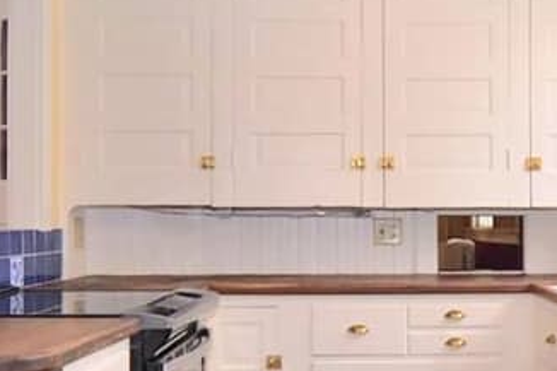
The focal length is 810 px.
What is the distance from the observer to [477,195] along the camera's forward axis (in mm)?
3061

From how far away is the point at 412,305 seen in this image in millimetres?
2864

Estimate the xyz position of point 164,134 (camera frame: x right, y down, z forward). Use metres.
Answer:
(-0.42, -0.19, 3.19)

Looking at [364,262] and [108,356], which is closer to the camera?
[108,356]

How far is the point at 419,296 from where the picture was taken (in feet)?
9.38

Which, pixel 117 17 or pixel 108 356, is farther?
pixel 117 17

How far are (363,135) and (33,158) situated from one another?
3.99ft

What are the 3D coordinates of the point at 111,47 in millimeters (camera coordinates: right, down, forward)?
(-608, -512, 3233)

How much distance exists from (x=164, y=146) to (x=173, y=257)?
530mm

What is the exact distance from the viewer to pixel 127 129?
10.5 ft

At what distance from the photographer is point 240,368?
291cm

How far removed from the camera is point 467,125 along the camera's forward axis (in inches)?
121

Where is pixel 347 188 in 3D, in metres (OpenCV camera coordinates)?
(0.27, 0.01, 3.10)

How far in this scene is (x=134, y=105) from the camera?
3216 millimetres

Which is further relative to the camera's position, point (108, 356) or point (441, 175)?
point (441, 175)

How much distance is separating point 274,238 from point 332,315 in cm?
63

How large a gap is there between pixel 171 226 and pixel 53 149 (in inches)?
22.2

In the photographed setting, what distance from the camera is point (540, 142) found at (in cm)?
304

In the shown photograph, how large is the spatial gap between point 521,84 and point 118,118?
1.54m

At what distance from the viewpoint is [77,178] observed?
3.22 metres

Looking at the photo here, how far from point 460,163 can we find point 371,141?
35cm
